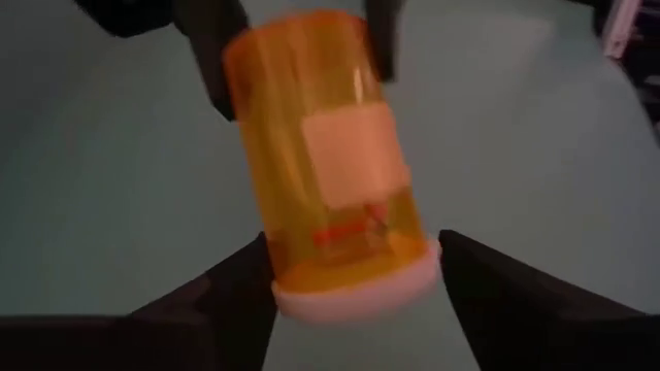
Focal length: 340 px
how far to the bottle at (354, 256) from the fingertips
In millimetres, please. 34
